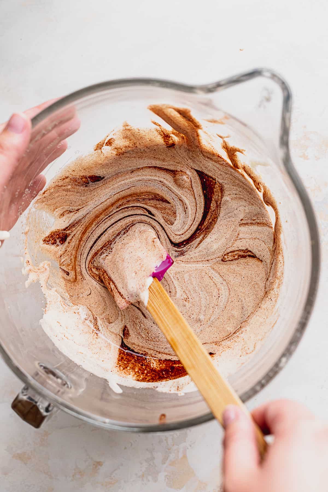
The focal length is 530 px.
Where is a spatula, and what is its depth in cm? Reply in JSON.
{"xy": [193, 353], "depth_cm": 39.7}
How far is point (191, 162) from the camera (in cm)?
47.6
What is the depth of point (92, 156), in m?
0.473
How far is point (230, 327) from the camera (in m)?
0.473
